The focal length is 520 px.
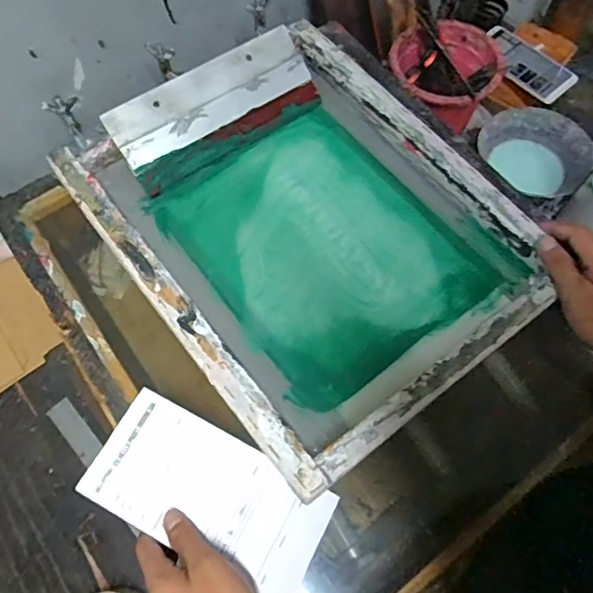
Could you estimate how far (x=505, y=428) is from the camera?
1.938 ft

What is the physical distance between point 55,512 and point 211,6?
681 millimetres

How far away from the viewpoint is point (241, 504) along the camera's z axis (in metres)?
0.464

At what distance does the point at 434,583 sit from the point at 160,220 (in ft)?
1.444

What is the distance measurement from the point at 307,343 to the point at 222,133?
0.888 ft

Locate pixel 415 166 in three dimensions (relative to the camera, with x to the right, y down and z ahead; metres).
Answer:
(0.136, -0.148, 0.589)

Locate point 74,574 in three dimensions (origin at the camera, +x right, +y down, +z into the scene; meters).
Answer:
(-0.250, 0.312, 0.580)

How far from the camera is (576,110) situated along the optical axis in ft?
2.550

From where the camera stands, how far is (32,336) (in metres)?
0.685

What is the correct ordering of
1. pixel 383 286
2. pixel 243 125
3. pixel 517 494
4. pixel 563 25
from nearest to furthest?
pixel 517 494, pixel 383 286, pixel 243 125, pixel 563 25

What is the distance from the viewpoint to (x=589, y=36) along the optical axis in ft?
2.849

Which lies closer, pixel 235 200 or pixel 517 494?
pixel 517 494

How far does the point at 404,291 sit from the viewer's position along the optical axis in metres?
0.538

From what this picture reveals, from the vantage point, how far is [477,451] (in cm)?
59.4

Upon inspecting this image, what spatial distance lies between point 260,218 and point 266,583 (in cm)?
35.4

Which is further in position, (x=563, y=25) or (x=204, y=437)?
(x=563, y=25)

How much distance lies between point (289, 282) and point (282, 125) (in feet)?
0.679

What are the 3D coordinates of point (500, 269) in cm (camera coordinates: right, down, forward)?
(21.6, -2.9, 54.7)

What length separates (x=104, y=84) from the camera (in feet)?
2.285

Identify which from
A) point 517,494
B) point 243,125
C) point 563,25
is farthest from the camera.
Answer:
point 563,25

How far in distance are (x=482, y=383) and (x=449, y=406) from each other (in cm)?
4.6

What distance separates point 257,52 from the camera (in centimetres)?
59.9

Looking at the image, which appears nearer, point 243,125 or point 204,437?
point 204,437
